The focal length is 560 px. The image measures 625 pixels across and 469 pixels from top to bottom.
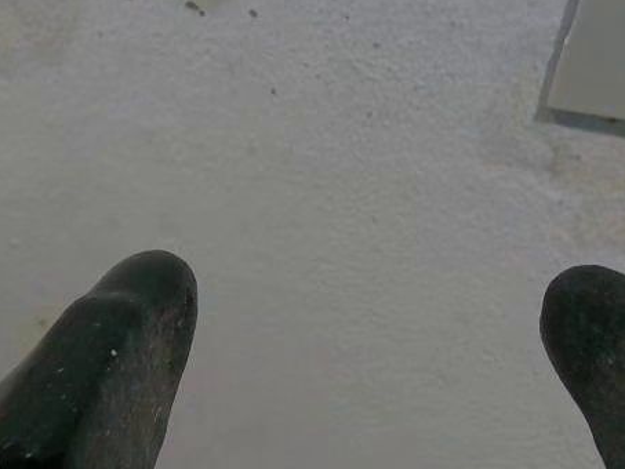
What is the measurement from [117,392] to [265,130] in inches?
7.40

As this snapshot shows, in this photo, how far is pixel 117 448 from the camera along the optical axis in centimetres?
6.9

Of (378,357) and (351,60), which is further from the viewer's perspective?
(378,357)

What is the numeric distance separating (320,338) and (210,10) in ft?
0.53

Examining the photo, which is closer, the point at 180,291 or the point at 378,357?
the point at 180,291

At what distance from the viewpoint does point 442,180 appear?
0.23 meters

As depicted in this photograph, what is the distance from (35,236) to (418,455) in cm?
24.2

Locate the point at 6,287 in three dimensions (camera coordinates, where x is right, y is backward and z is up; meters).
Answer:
(-0.181, -0.334, -0.032)

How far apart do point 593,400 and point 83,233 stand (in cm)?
27.1

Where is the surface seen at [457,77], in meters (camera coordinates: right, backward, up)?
(0.056, -0.212, 0.060)

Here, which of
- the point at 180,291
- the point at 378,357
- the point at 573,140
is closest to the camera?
the point at 180,291

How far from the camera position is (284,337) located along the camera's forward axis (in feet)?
0.96

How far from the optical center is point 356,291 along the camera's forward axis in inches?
10.50

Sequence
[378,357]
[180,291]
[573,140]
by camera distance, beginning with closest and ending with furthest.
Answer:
[180,291] < [573,140] < [378,357]

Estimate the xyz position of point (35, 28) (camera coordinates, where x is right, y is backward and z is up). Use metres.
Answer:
(-0.125, -0.254, 0.093)

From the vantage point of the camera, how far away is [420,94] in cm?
21.9

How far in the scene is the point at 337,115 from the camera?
232mm

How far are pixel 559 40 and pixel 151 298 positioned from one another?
7.01 inches

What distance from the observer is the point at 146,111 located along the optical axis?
0.840ft

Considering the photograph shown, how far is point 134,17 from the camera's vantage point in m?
0.24

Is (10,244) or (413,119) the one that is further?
(10,244)

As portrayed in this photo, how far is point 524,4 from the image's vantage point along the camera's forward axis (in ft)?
0.64
